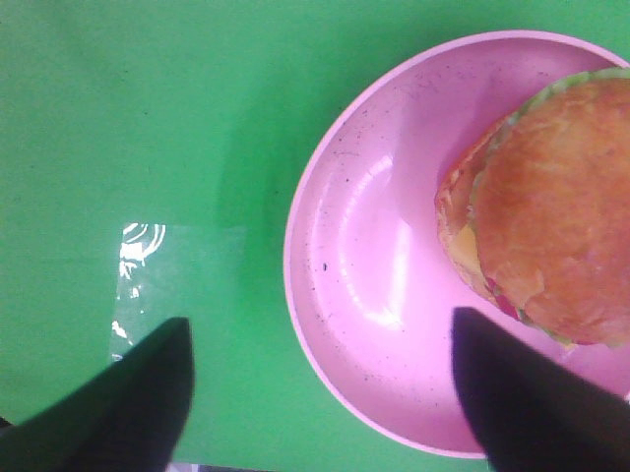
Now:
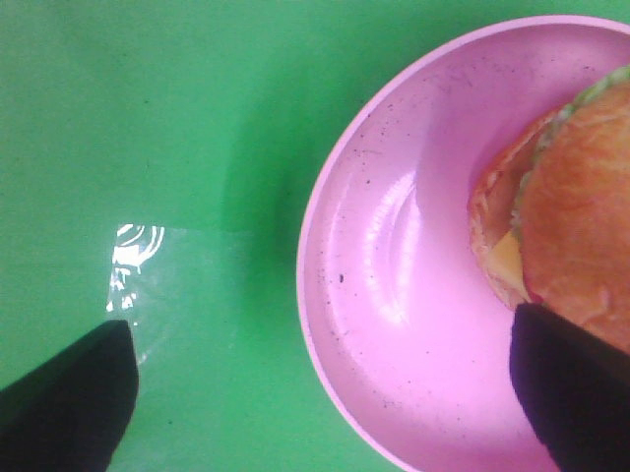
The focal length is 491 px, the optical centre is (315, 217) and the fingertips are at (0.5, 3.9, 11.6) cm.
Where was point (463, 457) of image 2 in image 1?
[435, 422]
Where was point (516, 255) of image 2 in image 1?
[473, 243]
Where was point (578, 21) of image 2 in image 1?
[527, 36]
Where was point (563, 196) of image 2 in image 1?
[506, 193]
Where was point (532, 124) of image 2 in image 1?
[490, 126]
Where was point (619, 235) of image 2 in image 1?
[550, 226]
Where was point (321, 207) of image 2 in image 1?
[304, 204]
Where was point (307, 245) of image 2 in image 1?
[292, 238]
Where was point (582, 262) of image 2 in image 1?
[521, 249]
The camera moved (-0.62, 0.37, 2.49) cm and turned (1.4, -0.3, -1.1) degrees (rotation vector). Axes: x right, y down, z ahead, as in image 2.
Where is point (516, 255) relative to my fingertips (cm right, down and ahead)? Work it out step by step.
Same point in image 1: (473, 243)
Lens distortion: small
With the camera's turn undone = (473, 243) rotated by (-1.4, 0.3, 1.1) degrees = (475, 258)
Parallax in x = 475 − 516 = -41 px
Pixels from centre = 475 − 315 = 160 px
Depth = (focal length × move right − pixels from centre × move ahead) ÷ parallax = (491 × (-0.62) − 160 × 2.49) ÷ (-41) = (-304.42 − 398.4) ÷ (-41) = -702.82 ÷ (-41) = 17.1 cm
Right of the camera = (x − centre x) × depth ÷ focal length = (516 − 315) × 17.1 ÷ 491 = 7.0 cm
Down from the camera = (y − centre y) × depth ÷ focal length = (255 − 217) × 17.1 ÷ 491 = 1.3 cm
Offset = (right, down, depth) − fingertips = (7.0, 1.3, 17.1) − (0.5, 3.9, 11.6) = (6.5, -2.6, 5.5) cm
Would closing now pinch that exact spot? no
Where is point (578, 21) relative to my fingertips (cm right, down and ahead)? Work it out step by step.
Same point in image 1: (527, 36)
Lens distortion: small
With the camera's turn undone = (527, 36) rotated by (-1.4, 0.3, 1.1) degrees = (532, 53)
Parallax in x = 532 − 578 = -46 px
Pixels from centre = 532 − 315 = 217 px
Depth = (focal length × move right − pixels from centre × move ahead) ÷ parallax = (491 × (-0.62) − 217 × 2.49) ÷ (-46) = (-304.42 − 540.33) ÷ (-46) = -844.75 ÷ (-46) = 18.4 cm
Right of the camera = (x − centre x) × depth ÷ focal length = (578 − 315) × 18.4 ÷ 491 = 9.9 cm
Down from the camera = (y − centre y) × depth ÷ focal length = (21 − 217) × 18.4 ÷ 491 = -7.3 cm
Offset = (right, down, depth) − fingertips = (9.9, -7.3, 18.4) − (0.5, 3.9, 11.6) = (9.4, -11.2, 6.8) cm
Would closing now pinch that exact spot? no
